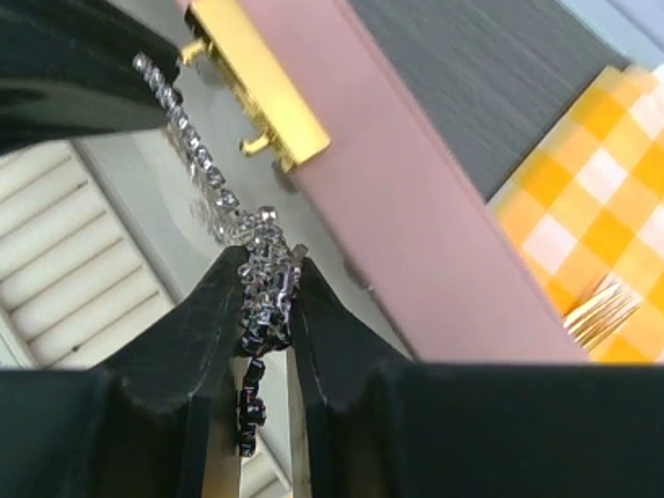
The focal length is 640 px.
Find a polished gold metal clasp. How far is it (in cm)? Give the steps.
Location: (227, 33)
Edges: (190, 2), (299, 164)
Apparent size = sqrt((299 - 190)^2 + (164 - 2)^2) = 195 px
Real size ≈ 3.2 cm
Distance from the camera = focal length * real size / apparent size = 640 * 3.2 / 195 = 10.5 cm
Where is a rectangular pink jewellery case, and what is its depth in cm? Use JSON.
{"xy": [389, 187], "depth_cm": 10.8}
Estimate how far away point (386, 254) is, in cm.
10.5
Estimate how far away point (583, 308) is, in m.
0.354
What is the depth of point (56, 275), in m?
0.268
